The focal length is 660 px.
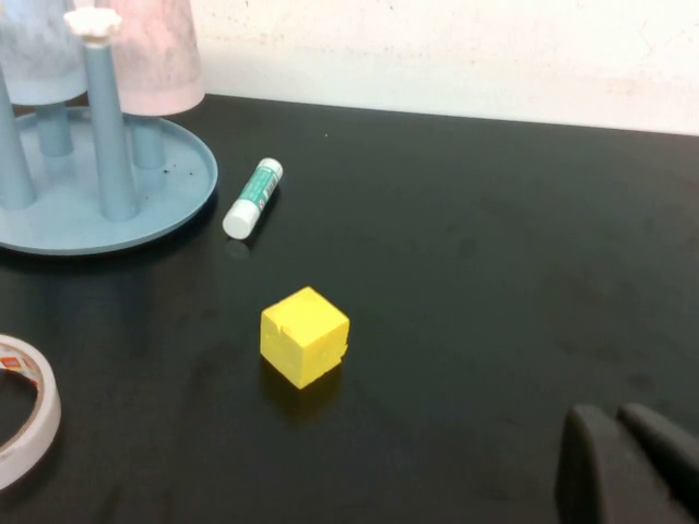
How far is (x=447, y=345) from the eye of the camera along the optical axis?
1.284 ft

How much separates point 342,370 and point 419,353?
0.161 ft

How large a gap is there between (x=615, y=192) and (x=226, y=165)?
0.317 m

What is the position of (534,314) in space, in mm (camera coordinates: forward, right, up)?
(422, 124, -29)

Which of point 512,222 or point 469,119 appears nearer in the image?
point 512,222

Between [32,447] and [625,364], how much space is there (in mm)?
324

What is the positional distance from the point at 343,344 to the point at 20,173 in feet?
0.769

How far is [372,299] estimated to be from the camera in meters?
0.414

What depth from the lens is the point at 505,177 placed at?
54.6 centimetres

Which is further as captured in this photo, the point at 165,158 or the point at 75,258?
the point at 165,158

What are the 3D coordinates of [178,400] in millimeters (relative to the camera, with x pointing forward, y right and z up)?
(338, -83, -67)

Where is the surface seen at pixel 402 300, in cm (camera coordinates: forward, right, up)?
(41.7, 3.9, -2.0)

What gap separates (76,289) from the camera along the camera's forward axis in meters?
0.389

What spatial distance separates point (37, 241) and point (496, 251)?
30.2cm

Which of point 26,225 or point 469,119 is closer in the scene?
point 26,225

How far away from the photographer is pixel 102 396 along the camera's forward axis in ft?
1.095

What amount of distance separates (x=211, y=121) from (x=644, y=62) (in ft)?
1.281

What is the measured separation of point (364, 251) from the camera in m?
0.450

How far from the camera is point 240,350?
1.209 ft

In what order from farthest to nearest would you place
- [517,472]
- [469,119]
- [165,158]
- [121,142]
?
1. [469,119]
2. [165,158]
3. [121,142]
4. [517,472]

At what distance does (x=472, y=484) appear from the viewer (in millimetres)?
323

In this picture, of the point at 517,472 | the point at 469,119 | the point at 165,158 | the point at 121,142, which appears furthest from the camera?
the point at 469,119

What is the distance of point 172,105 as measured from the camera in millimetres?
440
